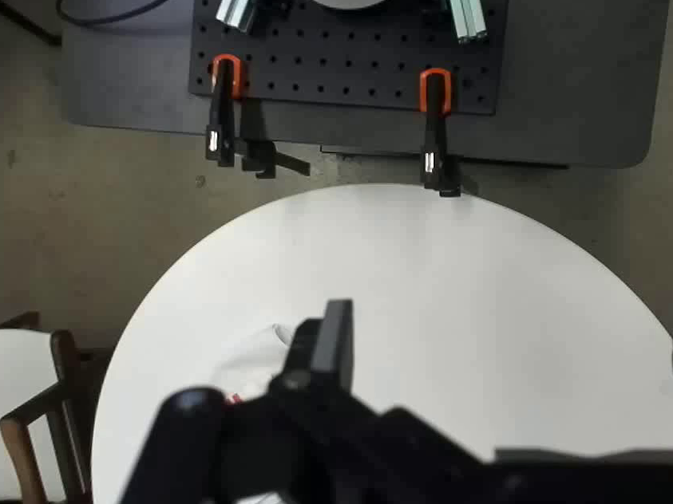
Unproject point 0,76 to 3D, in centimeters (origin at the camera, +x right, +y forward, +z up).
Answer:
(-103.2, 195.1, 54.5)

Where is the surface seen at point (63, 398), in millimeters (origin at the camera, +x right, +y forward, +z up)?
(-586, 1339, -319)

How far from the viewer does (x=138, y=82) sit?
25.13 inches

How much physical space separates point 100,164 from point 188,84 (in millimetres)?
1376

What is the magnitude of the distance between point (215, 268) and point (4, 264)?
4.903 feet

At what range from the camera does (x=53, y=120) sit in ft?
6.253

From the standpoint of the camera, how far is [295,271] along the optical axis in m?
0.769

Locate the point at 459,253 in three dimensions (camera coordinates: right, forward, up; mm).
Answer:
(151, 705, -2)

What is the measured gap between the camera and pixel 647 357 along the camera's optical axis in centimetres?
64.2

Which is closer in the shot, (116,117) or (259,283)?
(116,117)

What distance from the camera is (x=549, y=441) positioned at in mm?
675

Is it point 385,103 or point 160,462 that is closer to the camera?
point 160,462

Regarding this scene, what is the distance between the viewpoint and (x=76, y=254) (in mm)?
1916

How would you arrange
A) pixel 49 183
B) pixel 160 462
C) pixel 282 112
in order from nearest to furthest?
pixel 160 462 < pixel 282 112 < pixel 49 183

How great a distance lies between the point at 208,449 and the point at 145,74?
0.604m

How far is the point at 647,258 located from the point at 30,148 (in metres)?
1.829

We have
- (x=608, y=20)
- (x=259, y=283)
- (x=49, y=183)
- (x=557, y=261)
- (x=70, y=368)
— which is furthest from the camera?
(x=49, y=183)

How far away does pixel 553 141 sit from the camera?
0.505m

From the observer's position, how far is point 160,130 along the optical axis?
2.083 ft

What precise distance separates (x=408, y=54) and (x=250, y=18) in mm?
155

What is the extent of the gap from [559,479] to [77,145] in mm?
2009

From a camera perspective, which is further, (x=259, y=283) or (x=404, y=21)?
(x=259, y=283)

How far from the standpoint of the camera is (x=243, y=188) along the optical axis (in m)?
1.734
